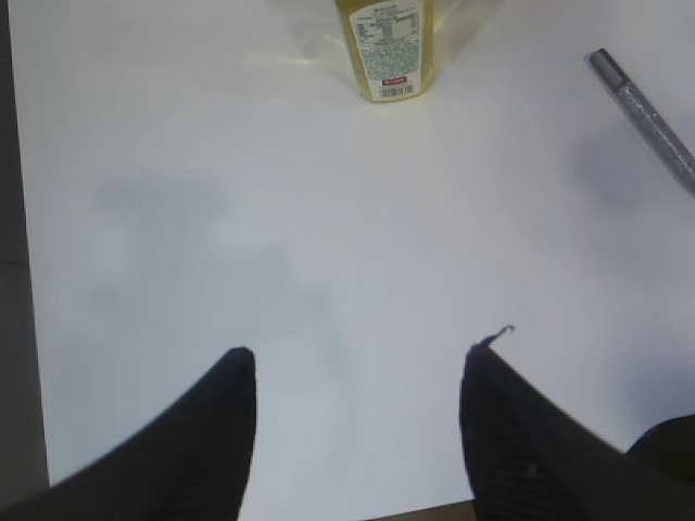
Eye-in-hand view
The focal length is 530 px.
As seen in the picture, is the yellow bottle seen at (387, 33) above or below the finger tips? The yellow bottle seen at (387, 33) appears above the finger tips in the picture.
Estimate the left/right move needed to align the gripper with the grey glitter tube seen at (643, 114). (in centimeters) Should be 20.8 cm to the right.
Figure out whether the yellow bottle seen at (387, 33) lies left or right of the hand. Easy: right.
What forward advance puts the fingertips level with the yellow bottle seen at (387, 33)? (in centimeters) Something like 25.4 cm.
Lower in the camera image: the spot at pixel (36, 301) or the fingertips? In the camera image, the fingertips appear lower than the spot at pixel (36, 301).
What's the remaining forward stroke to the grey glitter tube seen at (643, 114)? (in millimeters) That'd be 296 mm.
